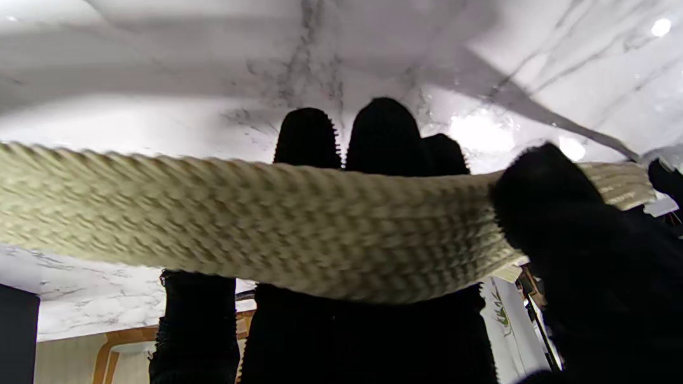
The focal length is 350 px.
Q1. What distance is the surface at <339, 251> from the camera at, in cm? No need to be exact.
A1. Its depth is about 8 centimetres.

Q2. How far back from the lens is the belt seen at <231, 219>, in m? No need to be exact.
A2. Close to 0.08 metres.

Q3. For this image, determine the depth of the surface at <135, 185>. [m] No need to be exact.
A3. Roughly 0.08 metres from the viewpoint.

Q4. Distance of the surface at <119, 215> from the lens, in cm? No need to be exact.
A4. Its depth is about 9 centimetres.

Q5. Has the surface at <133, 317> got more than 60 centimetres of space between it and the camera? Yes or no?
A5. No

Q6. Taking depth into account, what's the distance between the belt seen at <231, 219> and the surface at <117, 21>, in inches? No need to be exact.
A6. Estimated: 2 inches.

